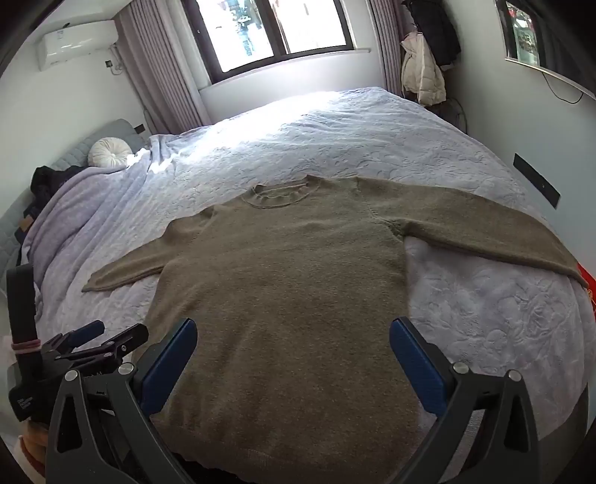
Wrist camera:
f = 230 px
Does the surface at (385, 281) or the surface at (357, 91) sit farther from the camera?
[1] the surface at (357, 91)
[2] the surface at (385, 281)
1
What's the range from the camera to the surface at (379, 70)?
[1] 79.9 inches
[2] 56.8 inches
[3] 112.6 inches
2
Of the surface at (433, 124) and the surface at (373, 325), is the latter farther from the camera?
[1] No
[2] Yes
1
